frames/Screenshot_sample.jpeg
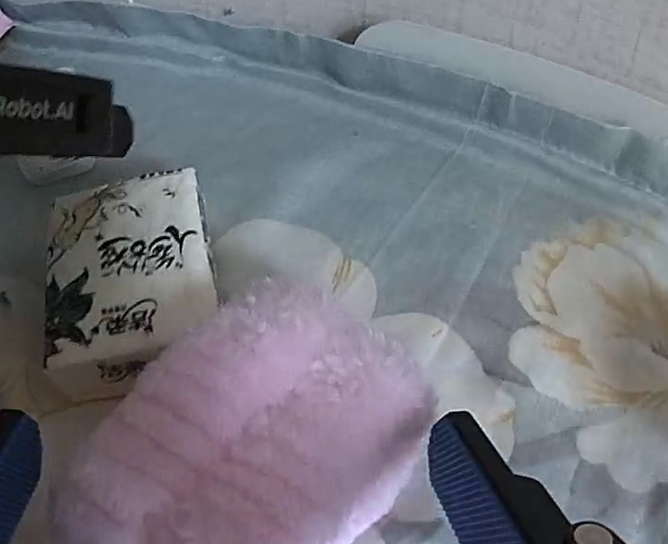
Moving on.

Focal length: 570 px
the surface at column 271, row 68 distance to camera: 22.8 cm
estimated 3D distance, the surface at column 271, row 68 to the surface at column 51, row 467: 17.6 cm
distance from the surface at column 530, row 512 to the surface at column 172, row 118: 19.4 cm
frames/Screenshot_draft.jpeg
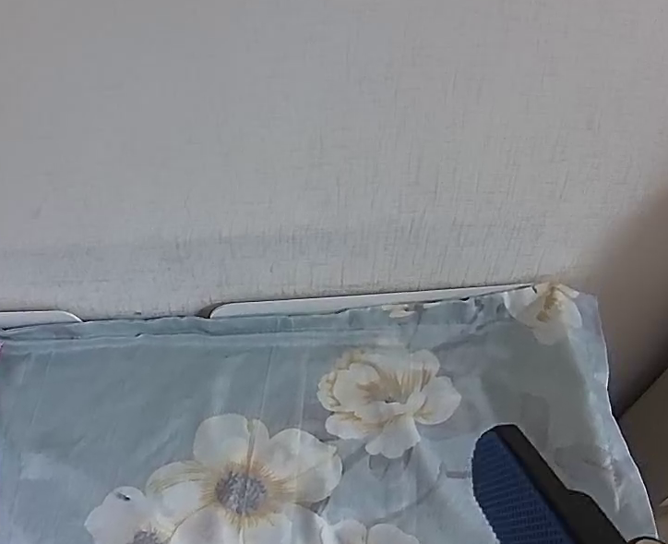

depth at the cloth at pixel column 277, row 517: 38.7 cm
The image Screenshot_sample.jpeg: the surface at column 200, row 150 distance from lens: 20.7 cm
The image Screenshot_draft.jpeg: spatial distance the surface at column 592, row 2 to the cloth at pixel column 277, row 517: 41.1 cm
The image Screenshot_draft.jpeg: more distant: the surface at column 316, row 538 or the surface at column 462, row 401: the surface at column 462, row 401
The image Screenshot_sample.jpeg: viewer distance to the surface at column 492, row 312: 16.6 cm
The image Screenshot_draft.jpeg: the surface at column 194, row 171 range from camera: 36.0 cm
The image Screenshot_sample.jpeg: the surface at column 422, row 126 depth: 21.2 cm
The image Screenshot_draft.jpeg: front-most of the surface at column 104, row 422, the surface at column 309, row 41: the surface at column 309, row 41
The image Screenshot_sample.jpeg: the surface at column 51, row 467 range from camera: 13.7 cm
